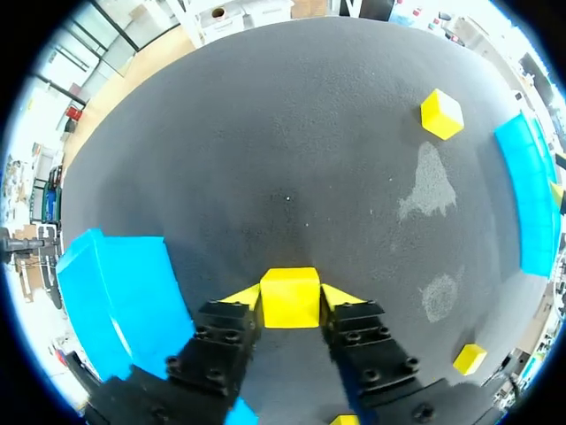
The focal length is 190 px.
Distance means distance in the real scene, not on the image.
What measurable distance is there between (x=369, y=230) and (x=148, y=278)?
152 mm

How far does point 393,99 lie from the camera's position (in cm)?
12.5

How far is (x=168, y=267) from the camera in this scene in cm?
11.7

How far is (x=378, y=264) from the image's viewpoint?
4.62 inches

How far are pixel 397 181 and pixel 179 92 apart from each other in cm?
22.3

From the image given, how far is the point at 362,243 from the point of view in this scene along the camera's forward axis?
119 millimetres

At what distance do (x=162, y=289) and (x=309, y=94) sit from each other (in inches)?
7.30

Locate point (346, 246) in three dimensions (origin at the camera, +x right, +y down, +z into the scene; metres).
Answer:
(0.036, 0.020, 0.119)

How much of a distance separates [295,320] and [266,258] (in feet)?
0.15

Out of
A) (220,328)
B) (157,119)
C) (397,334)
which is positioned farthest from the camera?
(157,119)

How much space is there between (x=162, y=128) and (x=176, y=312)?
0.16 metres

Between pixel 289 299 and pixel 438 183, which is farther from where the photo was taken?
pixel 438 183

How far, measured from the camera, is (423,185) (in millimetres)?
119

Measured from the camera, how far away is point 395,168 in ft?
0.40

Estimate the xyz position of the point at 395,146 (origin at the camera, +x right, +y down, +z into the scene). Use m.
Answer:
(0.081, -0.055, 0.122)

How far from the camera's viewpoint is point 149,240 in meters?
0.10

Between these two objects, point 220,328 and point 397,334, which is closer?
point 220,328

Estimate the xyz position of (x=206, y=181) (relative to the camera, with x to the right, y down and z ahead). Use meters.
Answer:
(-0.064, -0.026, 0.127)

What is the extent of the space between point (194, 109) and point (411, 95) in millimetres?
208

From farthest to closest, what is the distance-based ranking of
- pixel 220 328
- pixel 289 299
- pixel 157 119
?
pixel 157 119, pixel 289 299, pixel 220 328

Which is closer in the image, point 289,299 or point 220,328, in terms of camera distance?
point 220,328

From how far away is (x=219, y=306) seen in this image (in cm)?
7.9

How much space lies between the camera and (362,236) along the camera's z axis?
0.391ft
